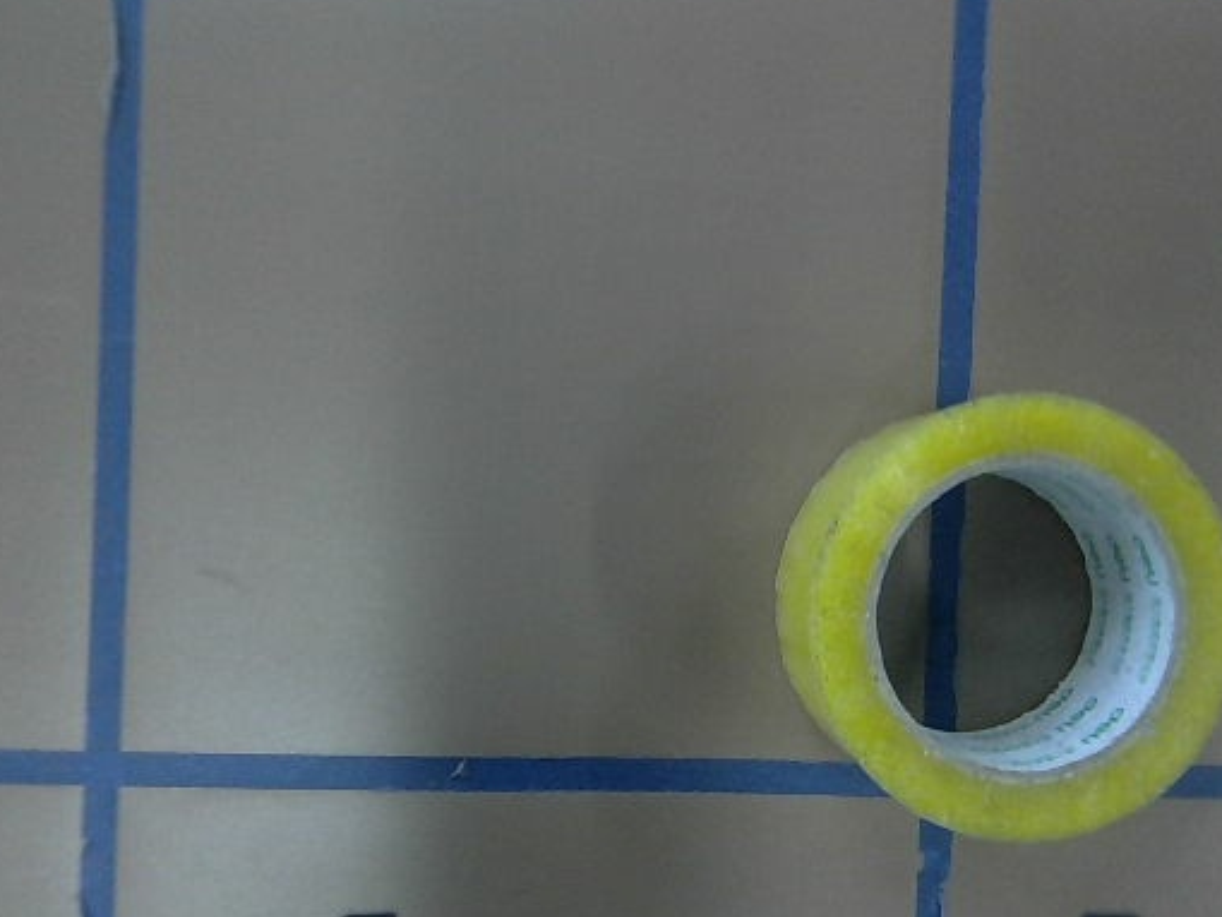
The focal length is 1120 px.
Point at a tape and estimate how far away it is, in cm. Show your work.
Position in the image: (834, 618)
Edges: (951, 409), (1075, 833)
Span in the image = √((1075 - 951)² + (833 - 409)²) = 442 px
Physical span ≈ 11.1 cm
Distance = focal length · physical span / span in the image = 1120 · 11.1 / 442 = 28.1 cm
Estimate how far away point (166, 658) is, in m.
0.300
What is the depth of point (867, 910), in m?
0.316
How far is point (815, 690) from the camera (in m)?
0.275
